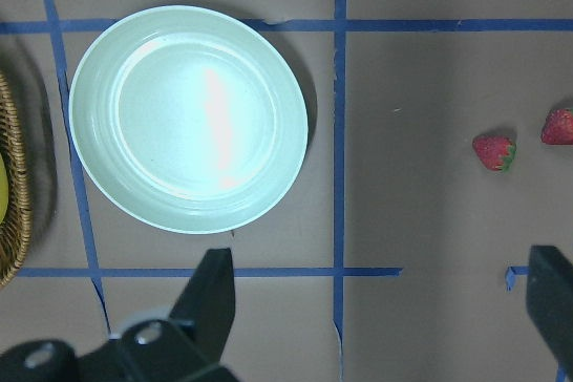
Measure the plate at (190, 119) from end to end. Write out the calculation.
Physical size ~ 19.8 cm
Edges: (69, 120), (306, 120)
Apparent size = 306 - 69 = 237 px
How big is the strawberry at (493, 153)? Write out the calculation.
Physical size ~ 3.2 cm
Edges: (476, 153), (514, 153)
Apparent size = 514 - 476 = 38 px
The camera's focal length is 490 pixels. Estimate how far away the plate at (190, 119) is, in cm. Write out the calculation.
Depth = focal length * physical size / apparent size = 490 * 19.8 / 237 = 40.9 cm
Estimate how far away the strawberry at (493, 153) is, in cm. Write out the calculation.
Depth = focal length * physical size / apparent size = 490 * 3.2 / 38 = 41.3 cm
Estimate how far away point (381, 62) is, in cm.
42.1
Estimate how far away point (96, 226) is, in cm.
46.5
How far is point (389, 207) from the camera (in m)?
0.463
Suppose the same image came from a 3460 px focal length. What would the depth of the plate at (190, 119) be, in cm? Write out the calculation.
Depth = focal length * physical size / apparent size = 3460 * 19.8 / 237 = 289.1 cm
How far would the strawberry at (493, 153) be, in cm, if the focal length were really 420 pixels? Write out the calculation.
Depth = focal length * physical size / apparent size = 420 * 3.2 / 38 = 35.4 cm
